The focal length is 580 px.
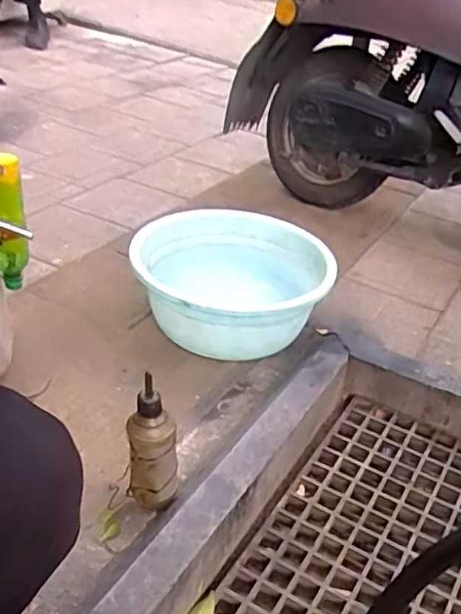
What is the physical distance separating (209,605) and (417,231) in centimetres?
115.0

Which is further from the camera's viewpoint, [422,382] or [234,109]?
[234,109]

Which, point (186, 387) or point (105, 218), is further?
point (105, 218)

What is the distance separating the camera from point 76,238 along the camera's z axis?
1416mm

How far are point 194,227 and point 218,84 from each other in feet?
4.72

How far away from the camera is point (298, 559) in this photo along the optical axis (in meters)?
0.80

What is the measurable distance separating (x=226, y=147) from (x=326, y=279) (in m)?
1.07

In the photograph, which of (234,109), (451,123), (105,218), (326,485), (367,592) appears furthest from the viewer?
(234,109)

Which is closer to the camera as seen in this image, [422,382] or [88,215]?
[422,382]

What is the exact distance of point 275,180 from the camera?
1763mm

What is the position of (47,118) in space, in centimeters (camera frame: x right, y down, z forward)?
(-60.2, -60.7, 208.6)

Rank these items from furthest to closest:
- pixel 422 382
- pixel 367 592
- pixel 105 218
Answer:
pixel 105 218 → pixel 422 382 → pixel 367 592

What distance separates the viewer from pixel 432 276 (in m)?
1.42

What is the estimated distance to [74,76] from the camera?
246.8 centimetres

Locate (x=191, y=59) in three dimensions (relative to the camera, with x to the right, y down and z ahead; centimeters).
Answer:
(-16.4, -104.7, 276.0)

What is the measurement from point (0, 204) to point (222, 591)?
2.122 feet

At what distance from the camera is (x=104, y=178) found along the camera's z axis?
1.73 m

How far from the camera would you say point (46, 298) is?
46.51 inches

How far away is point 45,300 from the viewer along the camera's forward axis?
118.0 centimetres

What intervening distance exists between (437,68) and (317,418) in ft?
2.62

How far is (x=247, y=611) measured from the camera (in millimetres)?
721

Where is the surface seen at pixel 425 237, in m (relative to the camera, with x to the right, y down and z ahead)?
(0.508, -0.173, 1.554)

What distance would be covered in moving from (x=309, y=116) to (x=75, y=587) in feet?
3.87
